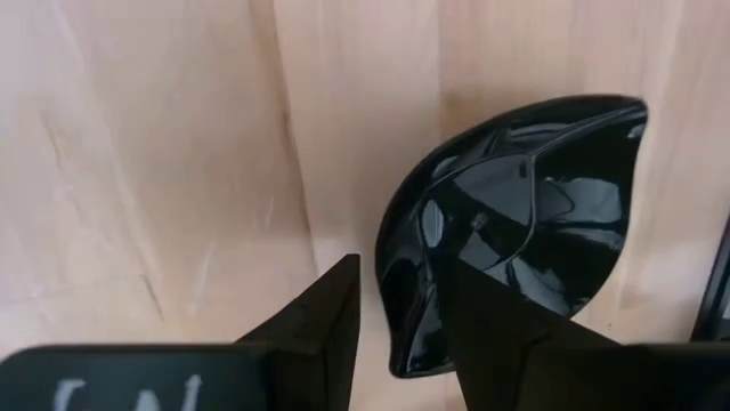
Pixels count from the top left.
How far is the spot at [530, 66] from me, looking through this camera?
1. 11.8 cm
2. 6.1 cm
3. 3.2 cm
Answer: 1
How far is the spot at [249, 199] from me, looking through this camera?
1. 10.7 cm
2. 19.0 cm
Answer: 1
How far is the spot at [262, 31] from me, looking through this camera?
1. 2.9 cm
2. 16.8 cm
3. 9.3 cm
4. 5.2 cm
Answer: 3
How far is the spot at [714, 182] from me, looking through this camera?
1. 7.5 cm
2. 16.5 cm
3. 1.6 cm
4. 3.4 cm
Answer: 2
How far is the spot at [692, 78] from me, looking through this camera?
1. 14.0 cm
2. 20.3 cm
Answer: 1
How far is the spot at [505, 158] from me, looking through this camera?
1. 10.2 cm
2. 7.1 cm
3. 14.6 cm
Answer: 1
